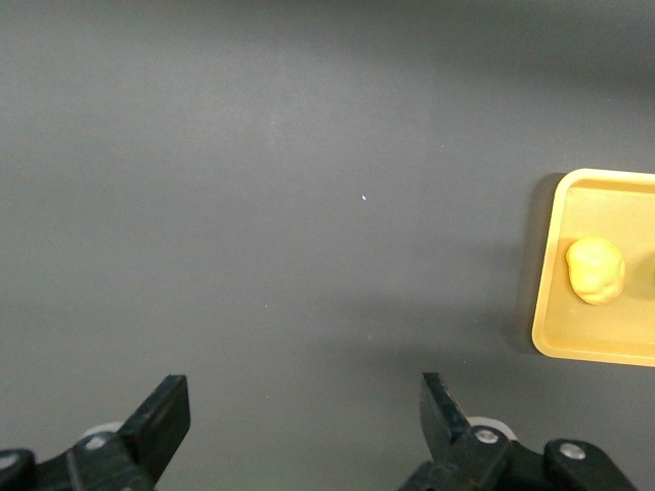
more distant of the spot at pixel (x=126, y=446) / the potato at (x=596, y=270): the potato at (x=596, y=270)
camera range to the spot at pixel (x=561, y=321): 22.6in
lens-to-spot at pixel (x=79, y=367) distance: 24.5in
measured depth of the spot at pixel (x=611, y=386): 23.2in
